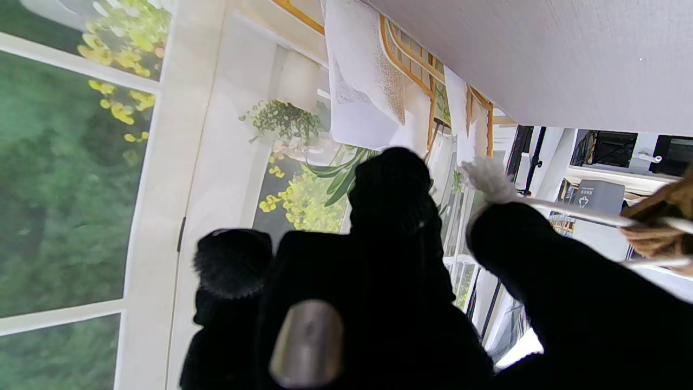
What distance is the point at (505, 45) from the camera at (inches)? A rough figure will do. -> Roughly 18 in from the viewpoint.
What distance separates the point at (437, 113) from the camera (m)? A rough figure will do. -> It's roughly 0.67 m from the lens.
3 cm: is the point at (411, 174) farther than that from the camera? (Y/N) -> Y
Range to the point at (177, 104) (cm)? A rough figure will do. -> Maybe 30 cm.
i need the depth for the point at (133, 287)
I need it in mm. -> Looks like 299 mm.
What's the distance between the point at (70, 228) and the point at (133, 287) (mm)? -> Best guess: 84 mm.
